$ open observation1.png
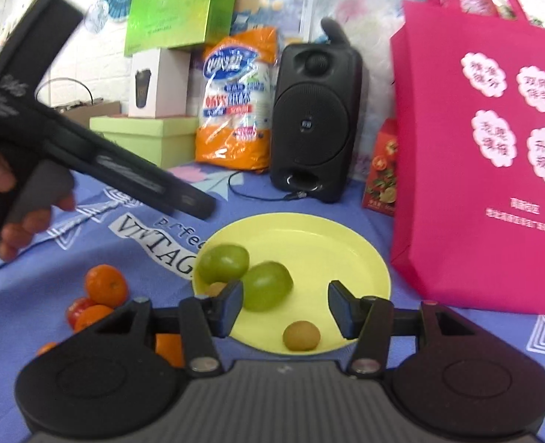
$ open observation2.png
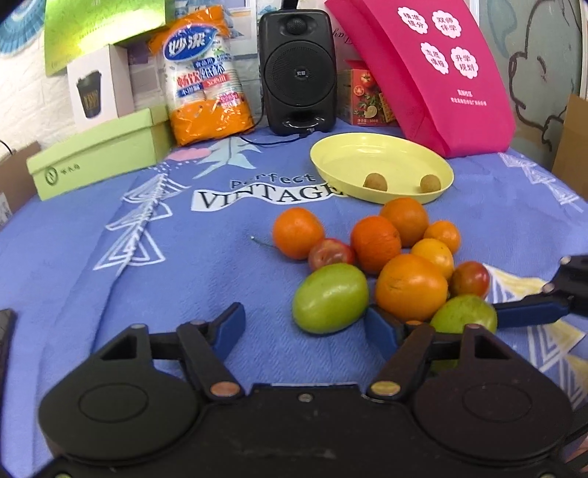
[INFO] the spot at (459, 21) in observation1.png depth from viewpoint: 9.6 in.
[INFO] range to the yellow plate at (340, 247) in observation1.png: 11.7 in.
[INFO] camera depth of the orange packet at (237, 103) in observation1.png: 17.6 in.
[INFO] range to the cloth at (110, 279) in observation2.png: 7.3 in.
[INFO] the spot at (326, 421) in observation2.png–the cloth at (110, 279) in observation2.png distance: 8.4 in.
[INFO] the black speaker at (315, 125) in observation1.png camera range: 14.1 in.
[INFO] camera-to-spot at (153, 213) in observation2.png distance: 10.4 in.
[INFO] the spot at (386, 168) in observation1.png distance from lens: 13.6 in.
